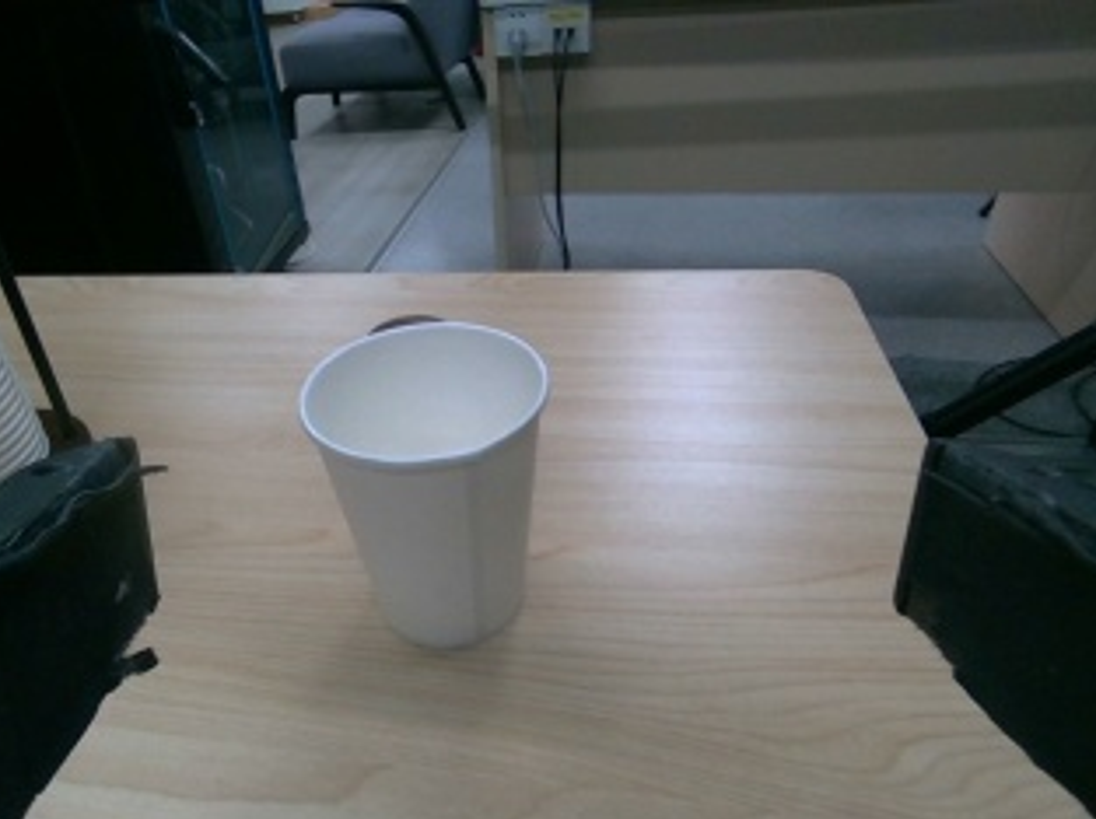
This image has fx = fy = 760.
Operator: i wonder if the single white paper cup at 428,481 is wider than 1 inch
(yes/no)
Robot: yes
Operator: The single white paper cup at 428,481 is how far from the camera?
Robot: 206 millimetres
